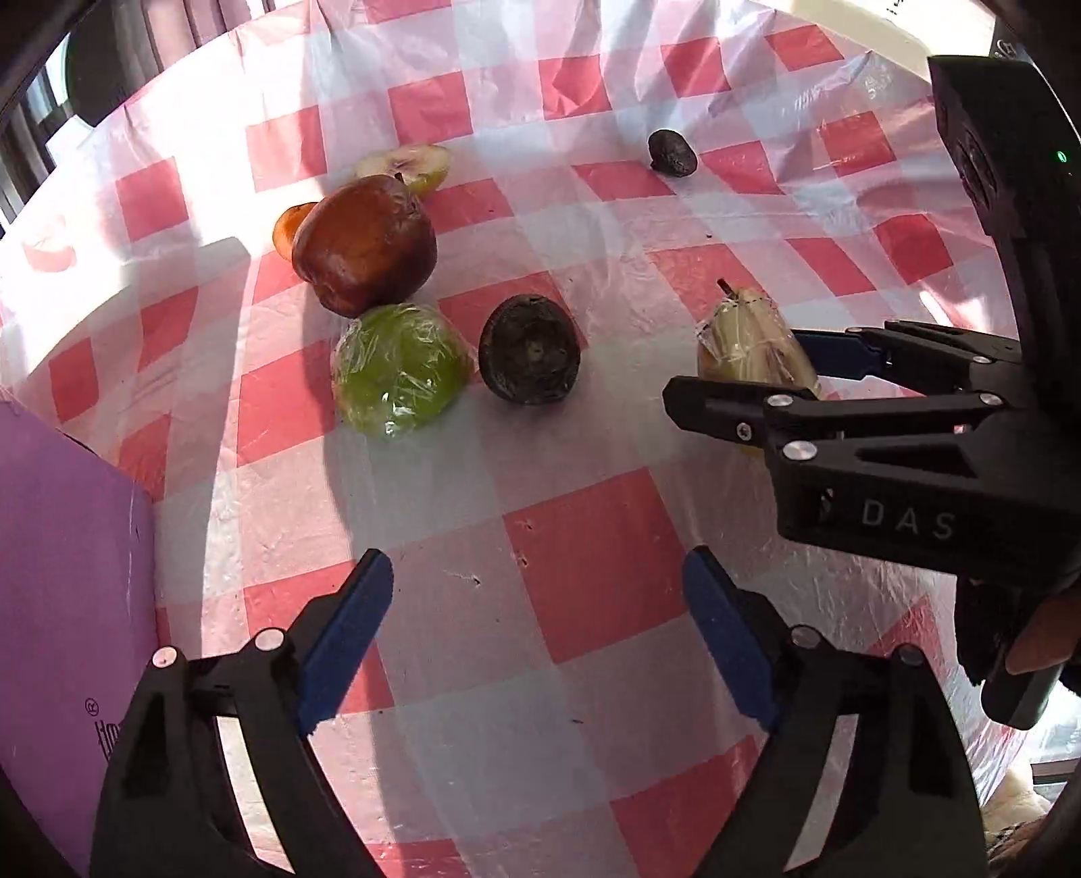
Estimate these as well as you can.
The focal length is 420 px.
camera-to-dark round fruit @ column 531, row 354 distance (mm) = 146
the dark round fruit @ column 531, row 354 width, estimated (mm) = 37
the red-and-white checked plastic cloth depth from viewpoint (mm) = 117
